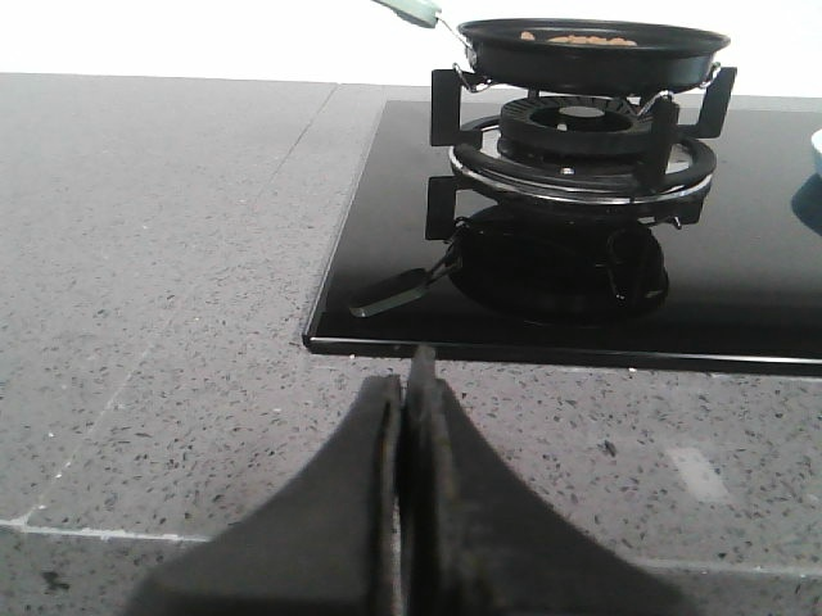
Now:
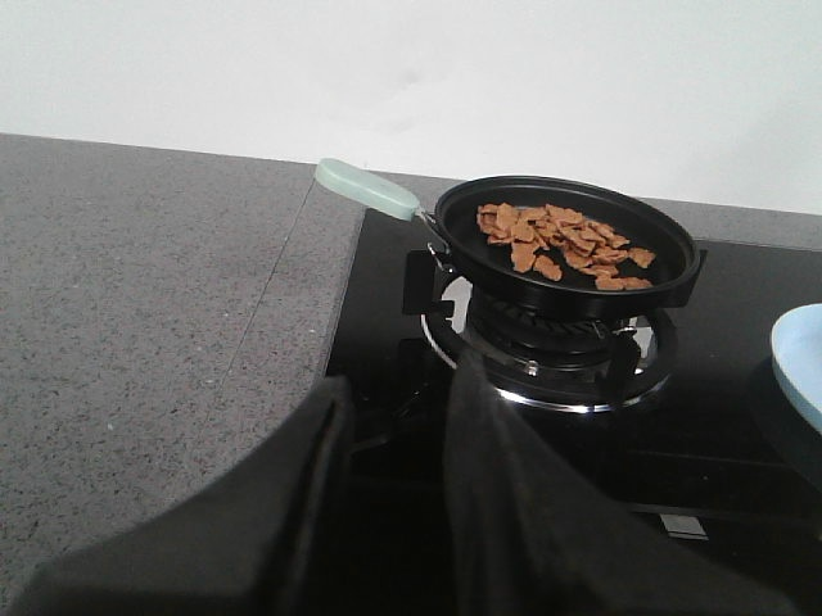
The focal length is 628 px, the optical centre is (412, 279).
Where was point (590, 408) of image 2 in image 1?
[629, 200]
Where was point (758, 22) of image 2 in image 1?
out of view
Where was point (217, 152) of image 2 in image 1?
[237, 77]
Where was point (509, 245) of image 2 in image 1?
hidden
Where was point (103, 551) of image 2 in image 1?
on the gripper
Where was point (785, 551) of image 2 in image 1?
out of view
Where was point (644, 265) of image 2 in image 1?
hidden
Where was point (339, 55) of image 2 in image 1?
out of view
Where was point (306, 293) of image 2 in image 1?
[332, 152]
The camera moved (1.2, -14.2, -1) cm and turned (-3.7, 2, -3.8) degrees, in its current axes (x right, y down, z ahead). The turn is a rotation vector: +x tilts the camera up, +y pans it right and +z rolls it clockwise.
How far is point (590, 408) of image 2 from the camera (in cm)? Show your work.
Match in image 1: (629, 200)
Lens distortion: small
Corrected for the turn = (629, 200) rotated by (3.7, -2, 3.8) degrees = (613, 173)
Shift in y = 173 - 408 = -235 px
Pixels from centre = 173 - 279 = -106 px
Depth = (focal length × move down - pixels from centre × move ahead) / shift = (628 × (-14.2) - (-106) × (-1)) / (-235) = (-8917.6 - 106) / (-235) = -9023.6 / (-235) = 38.4 cm
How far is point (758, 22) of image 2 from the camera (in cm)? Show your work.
Match in image 1: out of view, so can't triangulate
Depth by eye ≈ 59.1 cm
